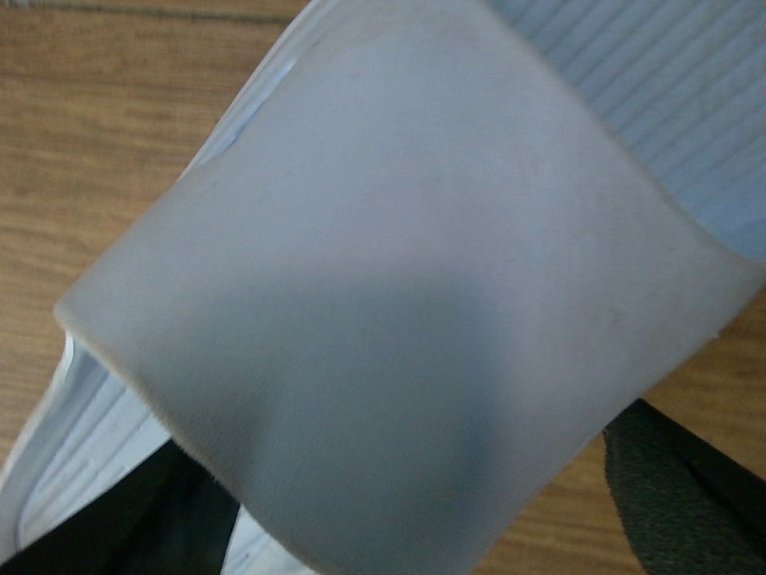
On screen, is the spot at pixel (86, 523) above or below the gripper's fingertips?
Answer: below
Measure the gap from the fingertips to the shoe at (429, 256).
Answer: around 3.8 centimetres
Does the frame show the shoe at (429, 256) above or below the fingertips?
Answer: above
